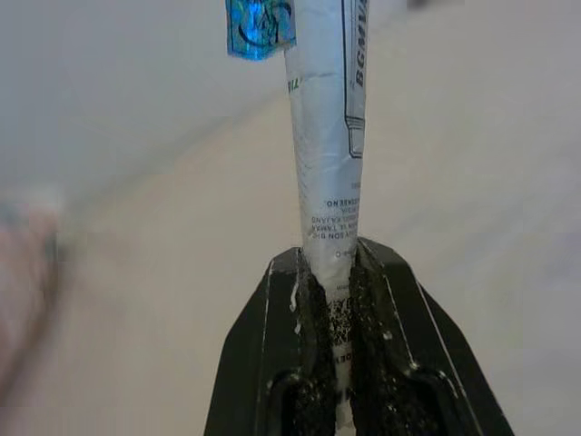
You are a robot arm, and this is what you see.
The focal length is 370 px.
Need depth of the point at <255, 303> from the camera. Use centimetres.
7.3 cm, roughly.

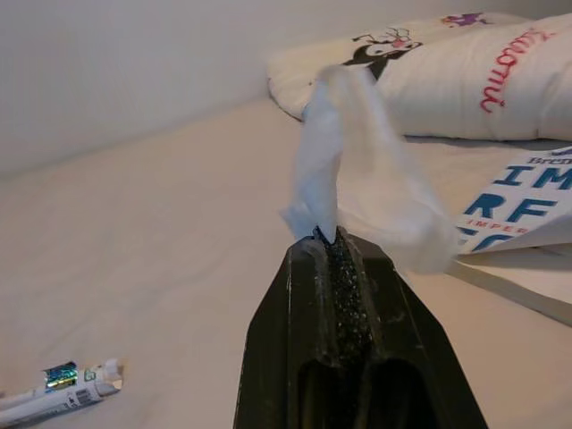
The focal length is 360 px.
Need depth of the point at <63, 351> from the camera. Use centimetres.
34.2 cm, roughly.

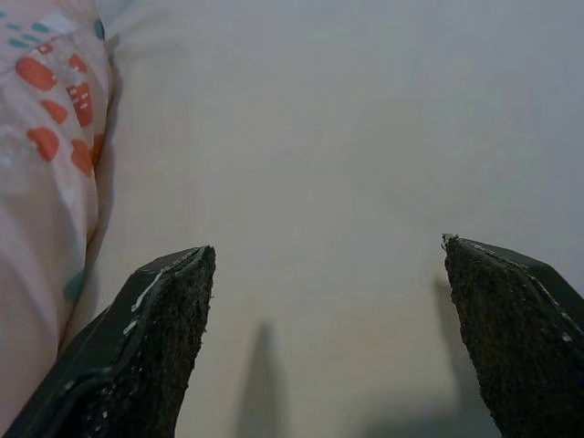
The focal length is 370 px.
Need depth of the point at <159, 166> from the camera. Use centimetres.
27.6 cm, roughly.

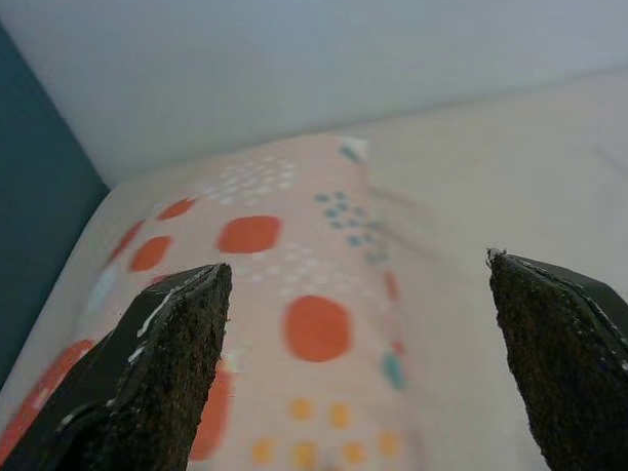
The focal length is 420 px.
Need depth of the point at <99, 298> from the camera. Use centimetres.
39.0 cm, roughly.

